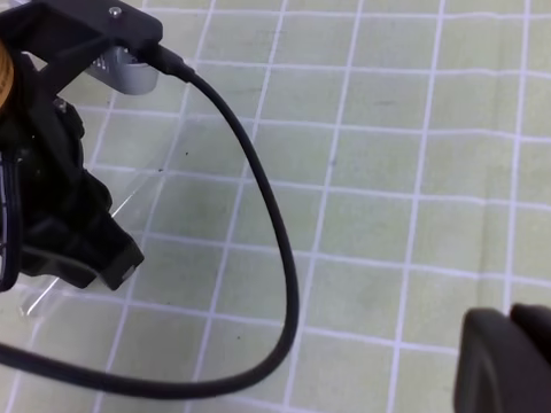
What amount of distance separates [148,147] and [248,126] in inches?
2.39

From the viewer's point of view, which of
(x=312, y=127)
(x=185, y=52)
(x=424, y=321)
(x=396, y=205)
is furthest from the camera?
(x=185, y=52)

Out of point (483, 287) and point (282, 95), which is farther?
point (282, 95)

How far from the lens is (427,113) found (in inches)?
15.23

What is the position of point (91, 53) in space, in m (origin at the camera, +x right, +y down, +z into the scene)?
(-0.075, -0.063, 0.284)

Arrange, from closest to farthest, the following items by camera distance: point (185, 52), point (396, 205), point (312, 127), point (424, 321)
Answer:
1. point (424, 321)
2. point (396, 205)
3. point (312, 127)
4. point (185, 52)

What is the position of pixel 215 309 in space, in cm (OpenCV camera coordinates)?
(-3.1, 5.3, 35.9)

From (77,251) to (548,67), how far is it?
0.870 ft

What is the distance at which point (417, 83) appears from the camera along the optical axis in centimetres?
39.6

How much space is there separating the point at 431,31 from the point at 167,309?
21.8cm

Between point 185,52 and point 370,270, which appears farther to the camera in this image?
point 185,52

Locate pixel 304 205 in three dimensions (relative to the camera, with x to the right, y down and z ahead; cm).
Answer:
(1.6, 0.0, 37.5)

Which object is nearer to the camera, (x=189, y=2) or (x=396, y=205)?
(x=396, y=205)

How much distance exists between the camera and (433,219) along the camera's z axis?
1.180 feet

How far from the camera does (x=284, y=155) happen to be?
0.391 meters

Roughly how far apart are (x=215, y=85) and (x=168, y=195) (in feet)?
0.250

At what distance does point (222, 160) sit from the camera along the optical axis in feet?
1.303

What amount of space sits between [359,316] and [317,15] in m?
0.191

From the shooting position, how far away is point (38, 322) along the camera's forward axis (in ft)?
1.218

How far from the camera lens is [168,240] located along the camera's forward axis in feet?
1.247

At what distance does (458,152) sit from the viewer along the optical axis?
0.373m

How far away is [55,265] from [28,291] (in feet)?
0.276

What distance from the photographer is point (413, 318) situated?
339 millimetres
